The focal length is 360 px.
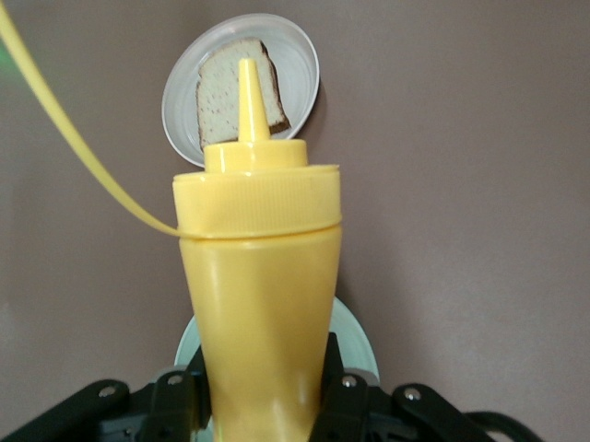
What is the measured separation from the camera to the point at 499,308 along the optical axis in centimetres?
29.9

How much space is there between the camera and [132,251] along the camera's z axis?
42.7 centimetres

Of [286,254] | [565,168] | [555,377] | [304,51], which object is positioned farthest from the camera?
[304,51]

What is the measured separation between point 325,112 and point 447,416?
343 millimetres

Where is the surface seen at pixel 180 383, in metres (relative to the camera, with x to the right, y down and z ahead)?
(-0.038, 0.052, 0.114)

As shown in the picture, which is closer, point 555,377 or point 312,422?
point 312,422

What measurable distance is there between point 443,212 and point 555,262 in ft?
0.319

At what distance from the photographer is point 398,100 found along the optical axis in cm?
37.0

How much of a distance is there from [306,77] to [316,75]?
0.020 m

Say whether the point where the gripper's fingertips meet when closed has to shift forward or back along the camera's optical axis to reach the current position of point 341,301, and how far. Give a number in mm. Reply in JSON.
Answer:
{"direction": "forward", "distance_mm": 177}

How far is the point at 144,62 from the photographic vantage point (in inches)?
19.57

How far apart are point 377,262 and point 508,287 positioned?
0.366ft

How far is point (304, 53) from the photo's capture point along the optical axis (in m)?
0.396

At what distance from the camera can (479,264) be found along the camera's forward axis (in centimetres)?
31.2

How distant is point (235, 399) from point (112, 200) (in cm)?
42.1

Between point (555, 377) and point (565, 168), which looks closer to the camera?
point (555, 377)

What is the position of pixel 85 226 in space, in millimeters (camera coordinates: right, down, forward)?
(-275, 5, 459)

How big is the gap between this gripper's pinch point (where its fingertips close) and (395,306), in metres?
0.190

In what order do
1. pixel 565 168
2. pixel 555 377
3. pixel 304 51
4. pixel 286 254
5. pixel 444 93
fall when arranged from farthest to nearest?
pixel 304 51 → pixel 444 93 → pixel 565 168 → pixel 555 377 → pixel 286 254

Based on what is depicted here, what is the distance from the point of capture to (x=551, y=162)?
1.028 feet

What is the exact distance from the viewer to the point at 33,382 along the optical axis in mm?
426

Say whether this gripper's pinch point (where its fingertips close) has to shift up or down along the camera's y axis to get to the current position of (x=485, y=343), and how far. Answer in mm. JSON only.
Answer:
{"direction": "down", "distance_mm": 42}

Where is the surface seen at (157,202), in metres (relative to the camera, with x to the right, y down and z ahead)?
(-0.171, -0.025, 0.434)

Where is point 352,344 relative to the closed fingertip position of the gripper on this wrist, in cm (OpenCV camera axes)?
(6.0, 4.9, 15.2)

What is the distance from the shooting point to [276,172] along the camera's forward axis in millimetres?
87

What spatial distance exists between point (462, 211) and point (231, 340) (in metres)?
0.289

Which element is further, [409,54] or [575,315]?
[409,54]
